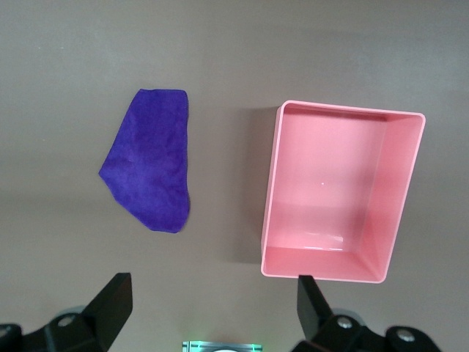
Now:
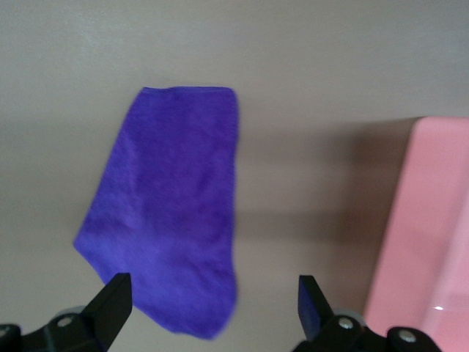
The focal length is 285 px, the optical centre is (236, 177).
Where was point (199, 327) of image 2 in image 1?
[168, 227]
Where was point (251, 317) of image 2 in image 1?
[198, 221]
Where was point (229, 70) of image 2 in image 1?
[183, 81]
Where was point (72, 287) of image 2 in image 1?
[95, 201]
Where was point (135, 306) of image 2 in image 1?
[131, 213]
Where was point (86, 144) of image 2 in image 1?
[110, 117]
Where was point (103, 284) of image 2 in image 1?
[114, 199]
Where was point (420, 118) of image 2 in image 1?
[279, 107]
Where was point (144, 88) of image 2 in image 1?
[140, 89]
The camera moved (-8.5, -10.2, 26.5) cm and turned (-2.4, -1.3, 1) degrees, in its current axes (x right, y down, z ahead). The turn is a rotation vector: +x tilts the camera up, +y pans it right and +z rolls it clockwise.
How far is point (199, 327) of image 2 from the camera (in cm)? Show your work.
Same point in image 1: (168, 227)
Lens distortion: small
With the camera's turn undone = (168, 227) rotated by (2.4, 1.3, -1) degrees = (176, 216)
Shift in y = 216 - 327 = -111 px
Pixels from centre = 216 - 177 = 39 px
Depth = (focal length · move down - pixels from centre · move ahead) / shift = (285 · (-10.2) - 39 · 26.5) / (-111) = (-2907 - 1033.5) / (-111) = -3940.5 / (-111) = 35.5 cm
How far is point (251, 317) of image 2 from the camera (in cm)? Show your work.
Same point in image 1: (198, 221)
Lens distortion: small
With the camera's turn undone = (198, 221) rotated by (2.4, 1.3, -1) degrees = (205, 209)
Shift in y = 209 - 317 = -108 px
Pixels from centre = 209 - 177 = 32 px
Depth = (focal length · move down - pixels from centre · move ahead) / shift = (285 · (-10.2) - 32 · 26.5) / (-108) = (-2907 - 848) / (-108) = -3755 / (-108) = 34.8 cm
